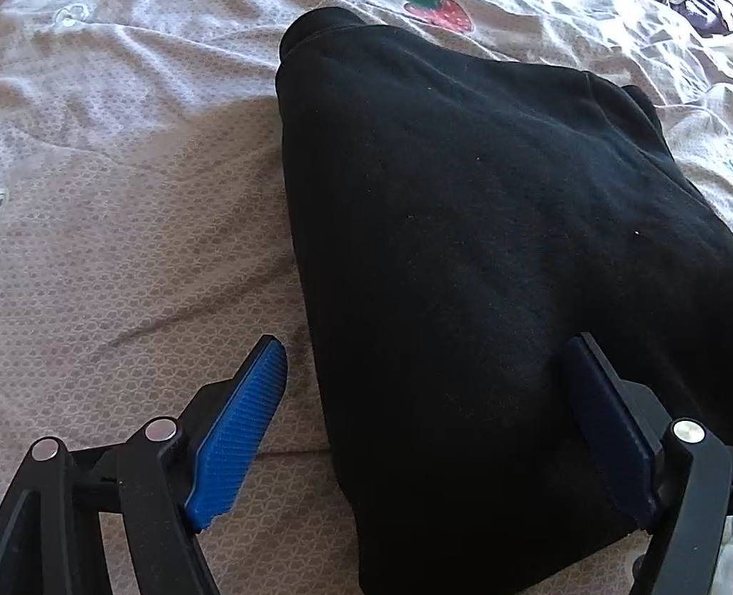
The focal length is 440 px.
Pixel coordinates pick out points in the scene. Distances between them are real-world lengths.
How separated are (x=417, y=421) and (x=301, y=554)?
66 mm

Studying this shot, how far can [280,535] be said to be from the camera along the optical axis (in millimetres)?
125

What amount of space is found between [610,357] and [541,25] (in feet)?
1.017

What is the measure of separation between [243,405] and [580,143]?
158 millimetres

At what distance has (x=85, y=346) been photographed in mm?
147

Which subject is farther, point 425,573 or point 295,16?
point 295,16

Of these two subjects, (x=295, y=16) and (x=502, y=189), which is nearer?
(x=502, y=189)

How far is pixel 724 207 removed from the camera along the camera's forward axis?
228 mm

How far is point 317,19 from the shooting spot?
19.2 centimetres

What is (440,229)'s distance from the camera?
4.83 inches

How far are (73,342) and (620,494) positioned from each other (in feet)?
0.598

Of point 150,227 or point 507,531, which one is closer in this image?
point 507,531

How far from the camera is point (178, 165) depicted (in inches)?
7.65

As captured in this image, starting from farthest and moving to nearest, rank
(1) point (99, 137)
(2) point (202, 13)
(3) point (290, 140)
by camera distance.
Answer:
(2) point (202, 13) > (1) point (99, 137) > (3) point (290, 140)

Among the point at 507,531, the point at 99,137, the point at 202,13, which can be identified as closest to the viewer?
the point at 507,531

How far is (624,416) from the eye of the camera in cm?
7.4

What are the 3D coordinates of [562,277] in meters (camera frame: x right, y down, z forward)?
(0.057, -0.005, 0.119)

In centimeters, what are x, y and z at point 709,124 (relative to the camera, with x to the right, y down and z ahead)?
(29.3, -14.0, 27.2)

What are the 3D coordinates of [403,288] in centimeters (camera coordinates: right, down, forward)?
(1.0, -0.2, 11.5)

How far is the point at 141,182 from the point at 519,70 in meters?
0.198

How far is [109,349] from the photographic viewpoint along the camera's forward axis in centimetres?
14.8

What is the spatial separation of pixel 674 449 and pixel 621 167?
0.431 feet

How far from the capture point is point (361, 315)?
0.117m
